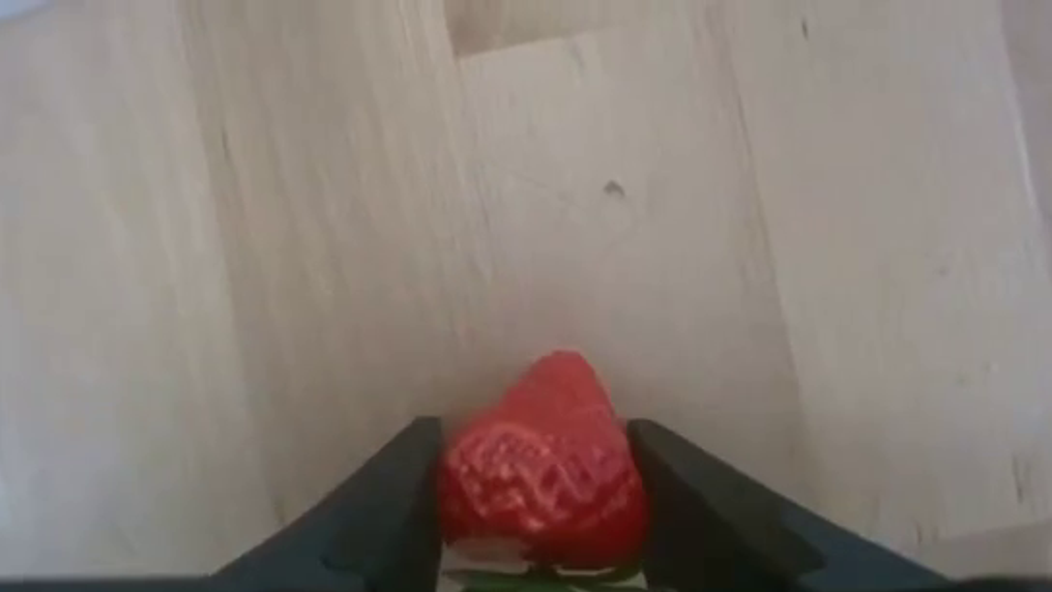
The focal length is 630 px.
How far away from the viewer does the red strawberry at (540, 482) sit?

Approximately 8.3 cm

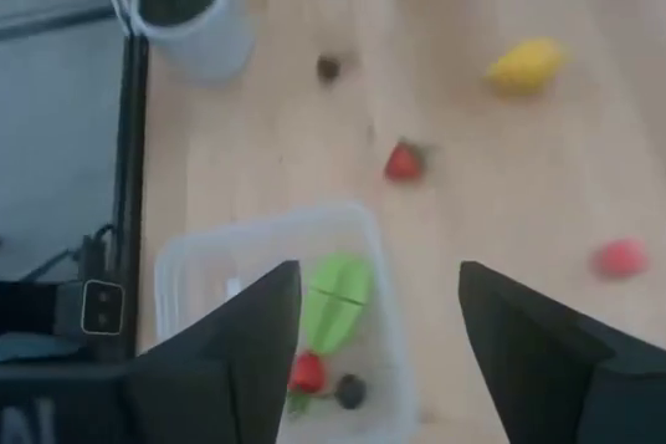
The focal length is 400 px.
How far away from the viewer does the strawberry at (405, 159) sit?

Approximately 35.4 cm

